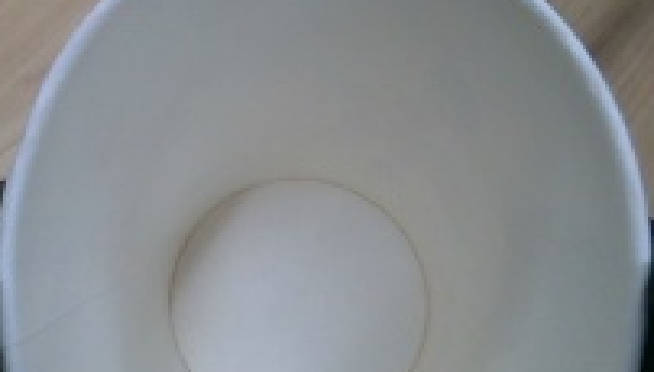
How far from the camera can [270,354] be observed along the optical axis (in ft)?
0.416

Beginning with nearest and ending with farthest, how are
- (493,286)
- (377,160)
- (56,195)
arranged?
(56,195)
(493,286)
(377,160)

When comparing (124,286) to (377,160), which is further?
(377,160)

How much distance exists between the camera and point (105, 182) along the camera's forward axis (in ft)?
0.301

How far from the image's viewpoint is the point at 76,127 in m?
0.083

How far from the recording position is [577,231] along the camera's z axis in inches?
3.61

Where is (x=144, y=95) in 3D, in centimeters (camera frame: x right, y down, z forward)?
(-2.5, -1.2, 9.2)

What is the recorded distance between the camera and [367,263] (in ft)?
0.435

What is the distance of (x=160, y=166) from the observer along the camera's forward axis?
10.6cm

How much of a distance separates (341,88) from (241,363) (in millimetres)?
53

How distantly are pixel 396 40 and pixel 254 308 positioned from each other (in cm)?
5.8

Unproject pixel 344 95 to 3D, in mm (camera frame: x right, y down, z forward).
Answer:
(2, -14, 111)

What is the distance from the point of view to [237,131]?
0.117 metres

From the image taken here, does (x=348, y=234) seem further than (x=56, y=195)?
Yes

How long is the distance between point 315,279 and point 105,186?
0.052 m

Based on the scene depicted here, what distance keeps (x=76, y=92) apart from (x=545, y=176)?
5.9 cm

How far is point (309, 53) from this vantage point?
0.332 ft

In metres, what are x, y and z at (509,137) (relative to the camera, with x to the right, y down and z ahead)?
(0.023, -0.006, 0.098)

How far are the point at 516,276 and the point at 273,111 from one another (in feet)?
0.146

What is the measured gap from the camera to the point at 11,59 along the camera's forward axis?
22.2cm

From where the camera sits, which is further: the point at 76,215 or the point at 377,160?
the point at 377,160

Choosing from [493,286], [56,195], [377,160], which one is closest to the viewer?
[56,195]

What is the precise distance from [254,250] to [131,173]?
42 mm
